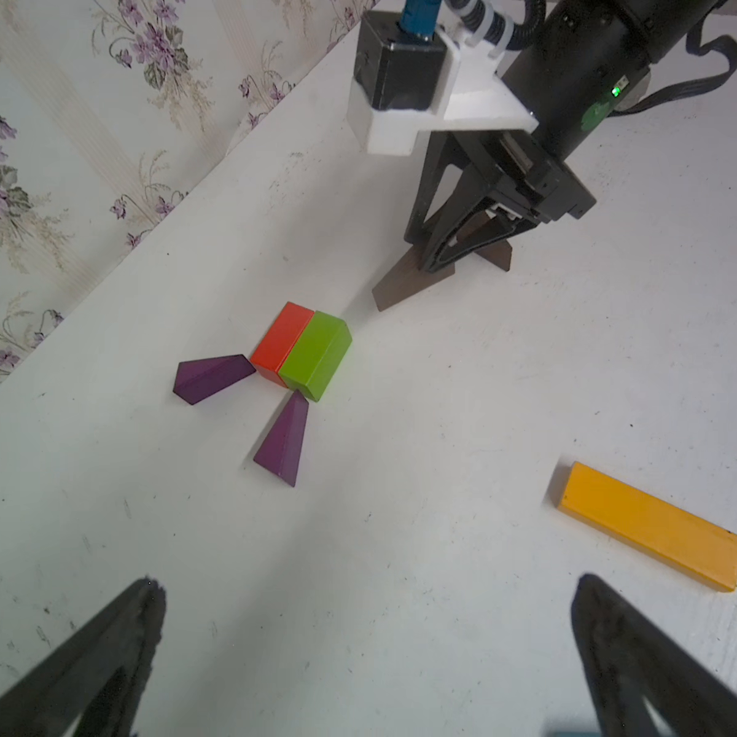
Query: Would the hand remain short of the orange bar following a 8.8cm forward move along its axis? True or false?
Result: true
Query: Relative to my gripper, is the orange bar on the left or the right? Use a full sentence.
Result: To bring the tool in line with the orange bar, nudge it right.
